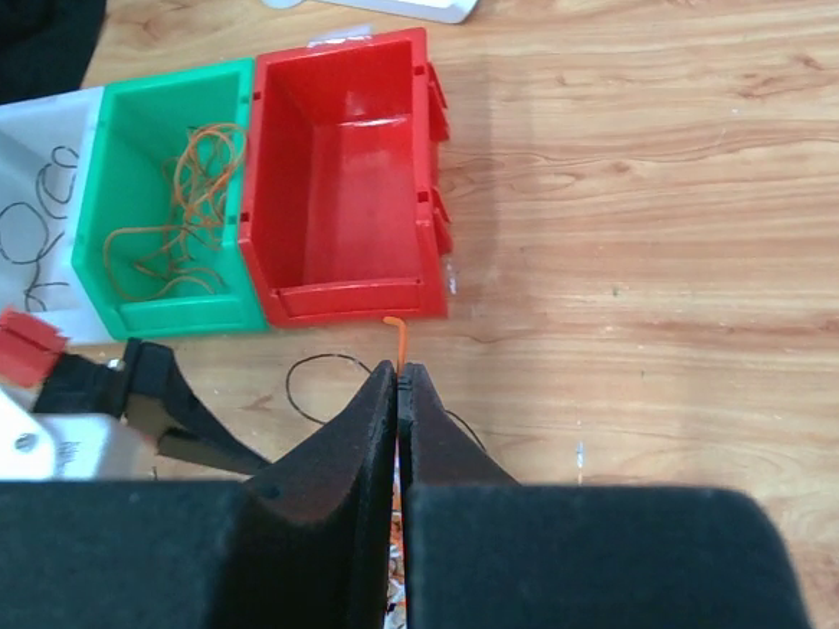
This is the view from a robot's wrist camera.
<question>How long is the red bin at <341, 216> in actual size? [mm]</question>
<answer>About 182 millimeters.</answer>
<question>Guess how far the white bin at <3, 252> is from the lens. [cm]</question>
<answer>About 47.6 centimeters.</answer>
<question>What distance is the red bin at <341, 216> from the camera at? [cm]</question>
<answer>About 45.5 centimeters.</answer>
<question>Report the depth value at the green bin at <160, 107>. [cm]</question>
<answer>About 45.1 centimeters.</answer>
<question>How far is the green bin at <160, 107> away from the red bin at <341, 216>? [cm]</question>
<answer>About 15.5 centimeters.</answer>
